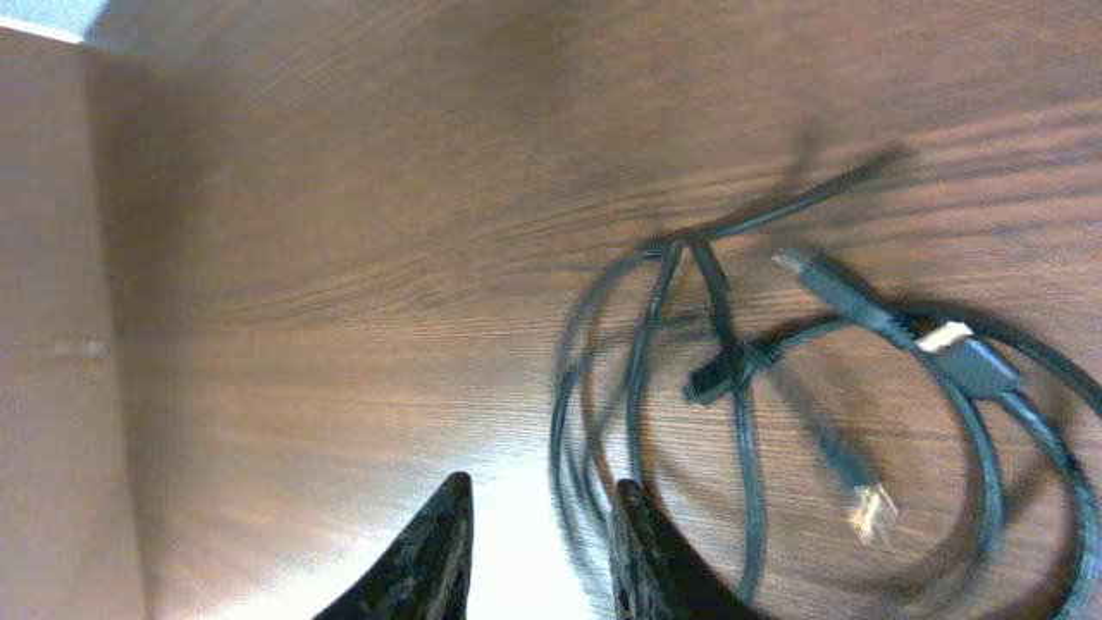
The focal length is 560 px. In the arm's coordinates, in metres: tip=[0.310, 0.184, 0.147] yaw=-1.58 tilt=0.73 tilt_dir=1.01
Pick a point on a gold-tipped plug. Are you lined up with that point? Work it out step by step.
Gold-tipped plug: at (873, 514)
Where the gripper would land, going straight down: (793, 374)
Offset right in the picture ~ 0.030 m
Offset up in the picture ~ -0.049 m
Picture right, in the arm's axes = (cos(yaw), sin(yaw)) = (cos(-1.58), sin(-1.58)) = (-0.009, -1.000)
Picture up, in the arm's axes = (-sin(yaw), cos(yaw)) = (1.000, -0.009)
Move = offset right * picture right + offset up * picture up = 0.030 * (-0.009, -1.000) + (-0.049) * (1.000, -0.009) = (-0.049, -0.030) m
New position = tip + move = (0.310, 0.184) + (-0.049, -0.030) = (0.261, 0.154) m
Length of the move = sqrt((-0.049)**2 + (-0.030)**2) = 0.057 m
Lined up (within 0.02 m)? 0.057 >= 0.02, so no
